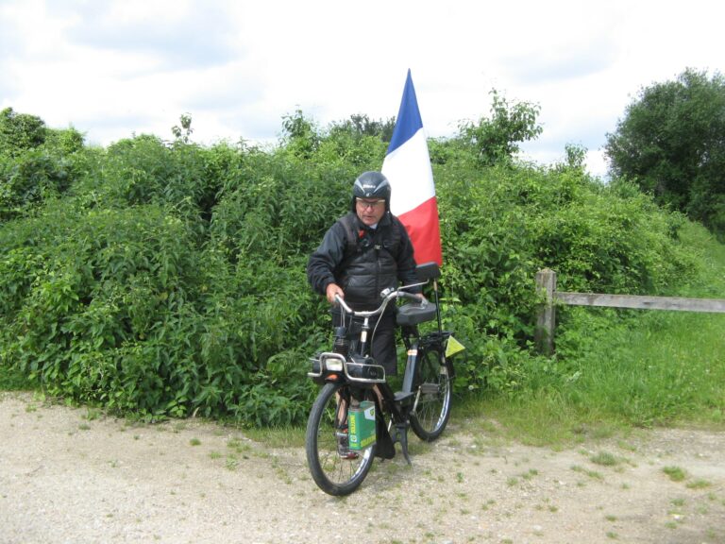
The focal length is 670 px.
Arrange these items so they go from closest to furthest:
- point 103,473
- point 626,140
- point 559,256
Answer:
point 103,473 → point 559,256 → point 626,140

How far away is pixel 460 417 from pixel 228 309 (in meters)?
2.31

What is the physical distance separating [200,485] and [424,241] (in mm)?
3036

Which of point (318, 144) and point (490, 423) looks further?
point (318, 144)

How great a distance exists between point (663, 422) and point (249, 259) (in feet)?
14.3

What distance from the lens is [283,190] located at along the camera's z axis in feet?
27.2

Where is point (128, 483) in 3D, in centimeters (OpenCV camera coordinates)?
(-156, 141, 448)

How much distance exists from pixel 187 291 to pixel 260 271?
81 cm

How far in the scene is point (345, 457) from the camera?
4.38 m

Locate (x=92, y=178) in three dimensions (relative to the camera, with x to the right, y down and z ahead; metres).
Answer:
(-3.55, -1.22, 8.77)

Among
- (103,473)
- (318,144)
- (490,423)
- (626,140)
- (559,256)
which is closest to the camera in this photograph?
(103,473)

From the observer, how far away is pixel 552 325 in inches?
284

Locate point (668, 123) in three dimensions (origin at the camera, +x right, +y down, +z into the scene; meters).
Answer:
(14.47, -7.02, 31.61)

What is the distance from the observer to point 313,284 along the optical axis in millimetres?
4586

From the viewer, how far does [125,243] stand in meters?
6.48

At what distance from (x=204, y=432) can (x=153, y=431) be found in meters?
0.42

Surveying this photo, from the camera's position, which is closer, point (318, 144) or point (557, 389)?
point (557, 389)

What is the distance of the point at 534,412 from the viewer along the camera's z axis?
589 centimetres

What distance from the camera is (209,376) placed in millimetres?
5695

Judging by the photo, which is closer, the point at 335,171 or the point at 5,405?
the point at 5,405

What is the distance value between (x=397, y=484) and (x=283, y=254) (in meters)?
3.59

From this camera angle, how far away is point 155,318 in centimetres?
615

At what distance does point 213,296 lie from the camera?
6332 millimetres
